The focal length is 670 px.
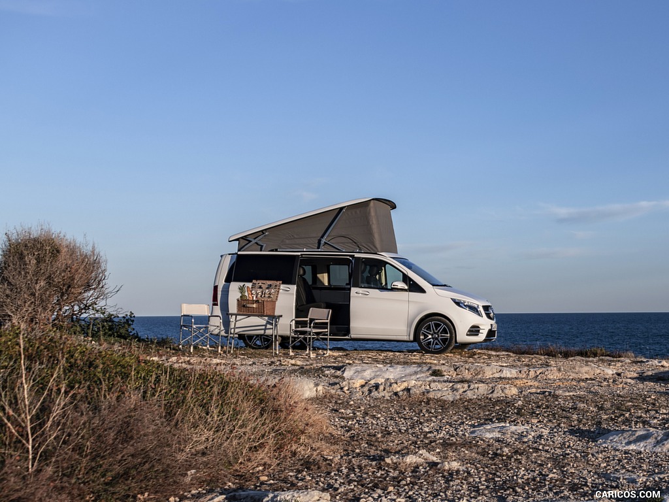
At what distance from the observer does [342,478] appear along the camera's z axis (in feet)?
15.0

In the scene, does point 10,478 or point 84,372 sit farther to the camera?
point 84,372

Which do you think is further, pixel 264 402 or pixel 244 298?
pixel 244 298

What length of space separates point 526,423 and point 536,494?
7.27 ft

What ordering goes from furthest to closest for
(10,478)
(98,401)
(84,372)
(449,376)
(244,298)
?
(244,298) > (449,376) > (84,372) > (98,401) > (10,478)

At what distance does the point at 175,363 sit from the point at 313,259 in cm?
721

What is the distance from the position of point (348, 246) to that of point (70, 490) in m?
10.9

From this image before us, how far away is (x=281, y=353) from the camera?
13297mm

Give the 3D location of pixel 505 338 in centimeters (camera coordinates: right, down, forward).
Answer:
(1165, 593, 4553)

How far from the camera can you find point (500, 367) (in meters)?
10.2

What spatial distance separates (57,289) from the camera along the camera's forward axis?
1505cm

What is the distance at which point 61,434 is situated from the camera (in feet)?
12.6

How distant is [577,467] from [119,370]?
142 inches

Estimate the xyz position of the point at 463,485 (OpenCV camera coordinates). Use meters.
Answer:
(0.84, 1.52, 4.34)

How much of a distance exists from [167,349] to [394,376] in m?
5.41

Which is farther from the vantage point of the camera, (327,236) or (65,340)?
(327,236)

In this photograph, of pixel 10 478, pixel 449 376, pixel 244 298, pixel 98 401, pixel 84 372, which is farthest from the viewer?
pixel 244 298

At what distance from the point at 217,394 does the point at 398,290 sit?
27.2 ft

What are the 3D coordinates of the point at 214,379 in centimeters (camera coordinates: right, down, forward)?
(-102, 109, 571)

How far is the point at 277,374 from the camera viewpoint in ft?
29.8

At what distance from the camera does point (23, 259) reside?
1495cm

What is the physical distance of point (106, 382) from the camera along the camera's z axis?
5.18 m

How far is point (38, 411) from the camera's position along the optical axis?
4250 millimetres
